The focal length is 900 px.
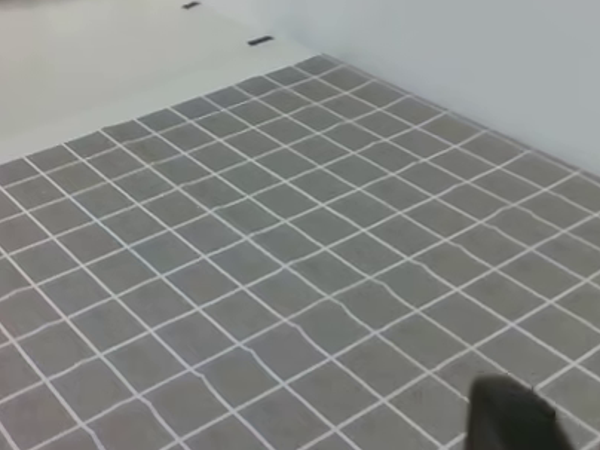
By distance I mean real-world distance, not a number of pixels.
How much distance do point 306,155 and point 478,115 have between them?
17.2 centimetres

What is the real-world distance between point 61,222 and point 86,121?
0.185 m

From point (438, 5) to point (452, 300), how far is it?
33.7 cm

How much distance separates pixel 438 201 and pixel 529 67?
0.496ft

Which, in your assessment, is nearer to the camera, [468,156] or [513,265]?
[513,265]

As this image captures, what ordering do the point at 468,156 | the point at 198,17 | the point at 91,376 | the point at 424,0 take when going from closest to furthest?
the point at 91,376, the point at 468,156, the point at 424,0, the point at 198,17

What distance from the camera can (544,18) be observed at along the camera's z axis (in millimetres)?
771

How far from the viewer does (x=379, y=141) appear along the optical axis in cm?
83.2

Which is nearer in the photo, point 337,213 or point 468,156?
point 337,213

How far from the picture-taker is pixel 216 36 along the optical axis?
105.8 cm

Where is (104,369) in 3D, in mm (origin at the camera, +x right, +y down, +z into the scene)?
(-124, 92, 565)

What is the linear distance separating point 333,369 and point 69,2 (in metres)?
0.767

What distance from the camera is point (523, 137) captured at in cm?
82.9

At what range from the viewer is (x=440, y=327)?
60.9cm

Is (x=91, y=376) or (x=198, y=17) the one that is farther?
(x=198, y=17)

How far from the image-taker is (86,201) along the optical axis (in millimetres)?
737

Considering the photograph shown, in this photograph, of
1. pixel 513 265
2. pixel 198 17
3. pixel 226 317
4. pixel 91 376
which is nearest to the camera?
pixel 91 376

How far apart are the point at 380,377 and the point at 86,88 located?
1.682 feet

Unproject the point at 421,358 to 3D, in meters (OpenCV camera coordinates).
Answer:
(0.077, 0.085, 0.581)

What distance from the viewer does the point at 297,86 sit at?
931mm

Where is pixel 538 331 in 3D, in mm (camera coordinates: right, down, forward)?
(156, 71, 608)

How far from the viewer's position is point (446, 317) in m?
0.618

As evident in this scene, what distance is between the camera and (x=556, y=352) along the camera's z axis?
59.1 centimetres
